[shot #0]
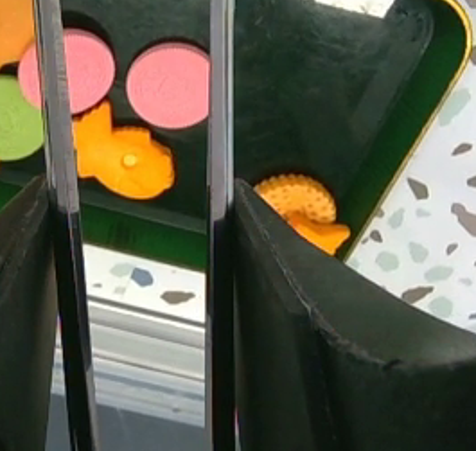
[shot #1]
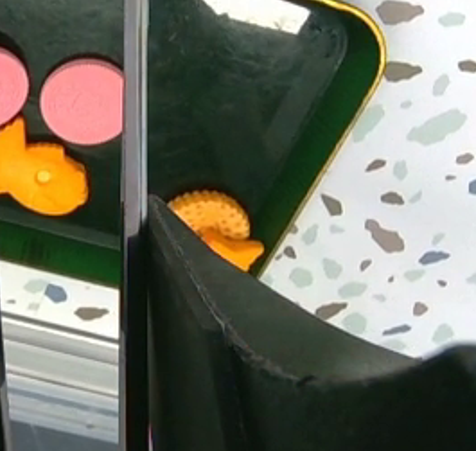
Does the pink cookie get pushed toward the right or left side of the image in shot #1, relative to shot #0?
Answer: left
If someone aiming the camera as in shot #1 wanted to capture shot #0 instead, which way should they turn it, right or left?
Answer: left
